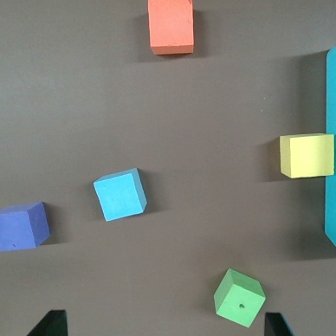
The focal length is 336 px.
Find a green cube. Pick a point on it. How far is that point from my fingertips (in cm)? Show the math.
Where the fingertips would meet: pixel (168, 320), depth ≈ 16.4 cm
Green cube: pixel (239, 298), depth ≈ 53.4 cm
Ahead = object depth - fingertip depth = 53.4 - 16.4 = 37.0 cm
Right of the fingertips ≈ 8.8 cm
Down from the fingertips ≈ 10.1 cm
Distance = sqrt(ahead^2 + right^2 + down^2) = sqrt(37.0^2 + 8.8^2 + 10.1^2) = 39.4 cm
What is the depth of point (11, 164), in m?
0.546
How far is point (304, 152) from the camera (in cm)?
48.3
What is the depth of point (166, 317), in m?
0.608
